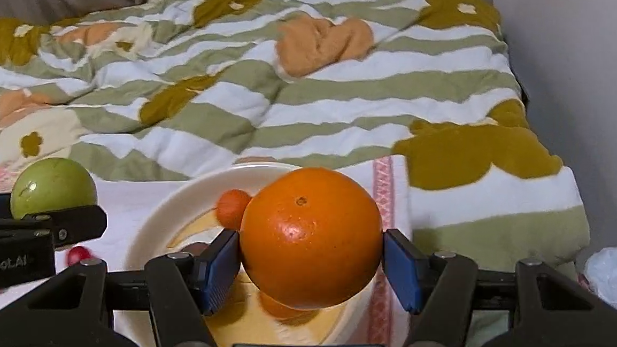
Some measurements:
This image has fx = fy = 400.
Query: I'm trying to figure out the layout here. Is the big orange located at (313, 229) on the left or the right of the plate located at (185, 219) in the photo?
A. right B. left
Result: A.
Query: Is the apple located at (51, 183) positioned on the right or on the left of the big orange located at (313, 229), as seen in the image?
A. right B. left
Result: B.
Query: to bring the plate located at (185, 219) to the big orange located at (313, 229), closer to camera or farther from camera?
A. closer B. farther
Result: A.
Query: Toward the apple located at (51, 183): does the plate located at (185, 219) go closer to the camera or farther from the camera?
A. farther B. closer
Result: B.
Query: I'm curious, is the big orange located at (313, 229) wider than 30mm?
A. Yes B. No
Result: A.
